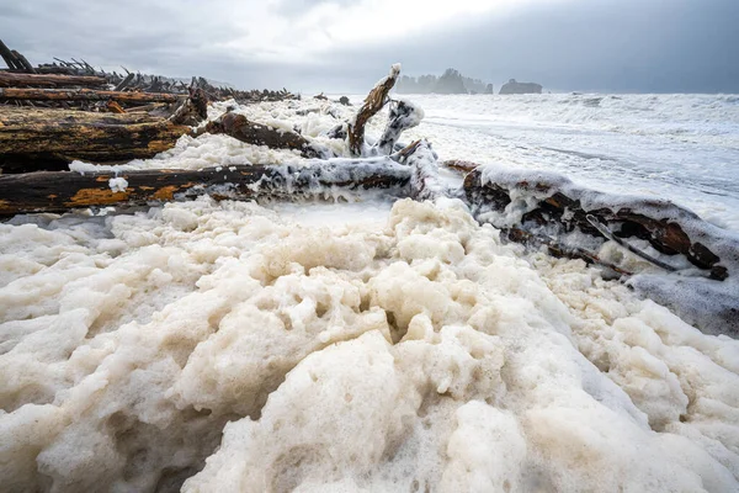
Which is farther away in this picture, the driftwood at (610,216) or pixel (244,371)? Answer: the driftwood at (610,216)
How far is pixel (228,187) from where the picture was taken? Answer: 4.07 meters
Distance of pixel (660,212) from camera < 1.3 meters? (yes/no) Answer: no
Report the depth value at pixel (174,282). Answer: 2.56 meters
